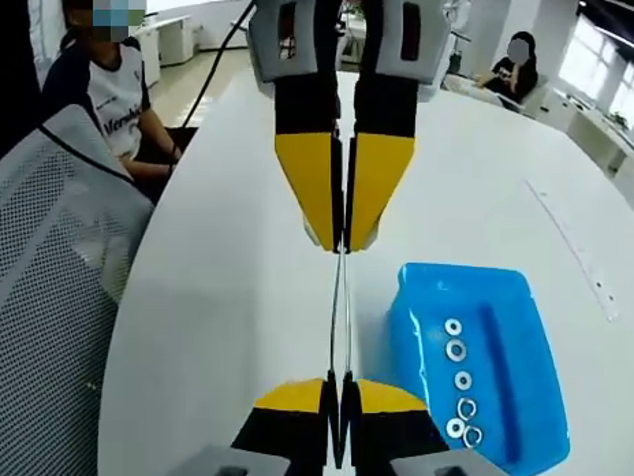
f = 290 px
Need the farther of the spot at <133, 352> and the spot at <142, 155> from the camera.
The spot at <142, 155>
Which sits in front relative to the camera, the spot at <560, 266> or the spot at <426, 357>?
The spot at <426, 357>
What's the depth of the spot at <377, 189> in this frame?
10.1 cm
